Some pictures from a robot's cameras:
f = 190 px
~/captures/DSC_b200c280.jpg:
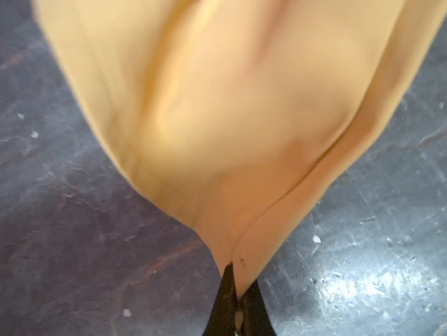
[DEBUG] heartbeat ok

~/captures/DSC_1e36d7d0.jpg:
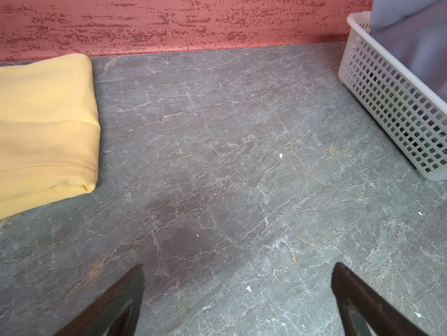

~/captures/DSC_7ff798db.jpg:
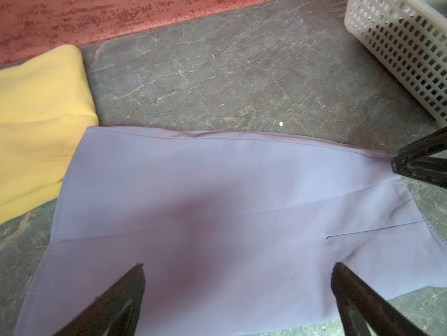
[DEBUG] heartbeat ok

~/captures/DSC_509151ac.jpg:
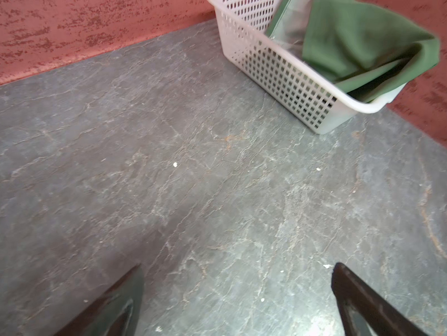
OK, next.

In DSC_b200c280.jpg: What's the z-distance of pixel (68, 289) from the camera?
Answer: Around 17.3 cm.
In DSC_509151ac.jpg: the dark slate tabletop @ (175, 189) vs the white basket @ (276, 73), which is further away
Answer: The white basket is the farther one.
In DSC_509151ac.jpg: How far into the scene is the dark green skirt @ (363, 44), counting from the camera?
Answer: That's 33.3 cm.
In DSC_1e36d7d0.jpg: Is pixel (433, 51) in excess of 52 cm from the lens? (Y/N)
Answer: N
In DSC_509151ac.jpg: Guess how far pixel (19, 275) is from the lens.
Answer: Pixel (19, 275) sits about 21.5 cm away.
